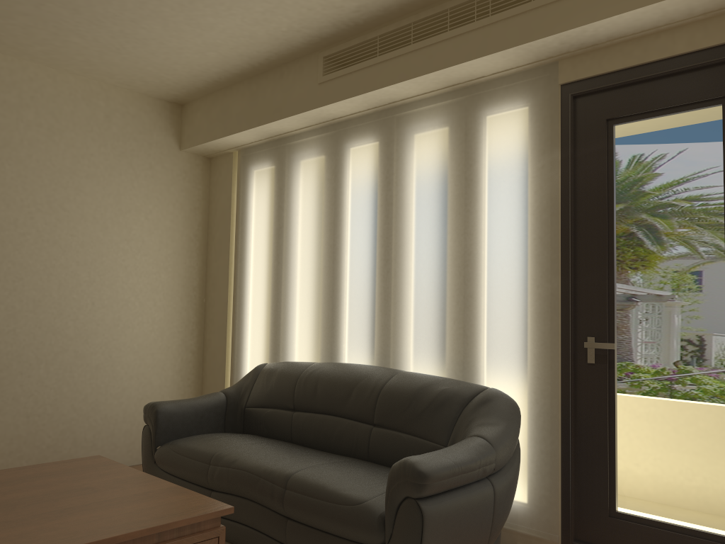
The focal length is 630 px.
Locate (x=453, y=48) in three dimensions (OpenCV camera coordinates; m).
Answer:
(0.50, -1.23, 3.45)

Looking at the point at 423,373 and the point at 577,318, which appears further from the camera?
the point at 423,373

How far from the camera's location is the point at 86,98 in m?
4.82

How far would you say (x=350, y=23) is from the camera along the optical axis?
3828 millimetres

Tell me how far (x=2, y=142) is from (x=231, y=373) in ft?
7.84

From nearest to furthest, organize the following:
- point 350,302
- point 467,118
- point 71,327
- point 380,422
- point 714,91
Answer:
point 714,91 < point 380,422 < point 467,118 < point 350,302 < point 71,327

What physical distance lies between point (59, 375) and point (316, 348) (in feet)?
6.26

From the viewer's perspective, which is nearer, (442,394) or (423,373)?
(442,394)

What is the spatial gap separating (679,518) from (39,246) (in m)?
4.33

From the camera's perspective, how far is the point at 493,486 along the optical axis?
2880mm

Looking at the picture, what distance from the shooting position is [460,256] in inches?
144

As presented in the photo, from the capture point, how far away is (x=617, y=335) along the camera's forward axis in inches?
122

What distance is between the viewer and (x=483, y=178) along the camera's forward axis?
3592mm

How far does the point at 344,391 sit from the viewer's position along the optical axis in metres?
3.67

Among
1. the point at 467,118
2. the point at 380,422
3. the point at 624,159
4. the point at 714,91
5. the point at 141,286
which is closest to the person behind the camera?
the point at 714,91

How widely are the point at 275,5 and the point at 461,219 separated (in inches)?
64.5

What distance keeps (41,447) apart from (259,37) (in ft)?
10.6

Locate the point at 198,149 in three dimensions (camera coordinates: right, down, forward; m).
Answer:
(-1.39, -1.04, 5.33)

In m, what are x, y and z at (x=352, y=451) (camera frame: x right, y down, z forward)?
(-0.05, 1.01, 3.54)

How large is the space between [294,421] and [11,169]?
2.68 metres

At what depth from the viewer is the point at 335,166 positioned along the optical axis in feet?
14.6

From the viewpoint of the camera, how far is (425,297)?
12.5 ft

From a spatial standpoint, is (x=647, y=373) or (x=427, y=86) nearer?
(x=647, y=373)
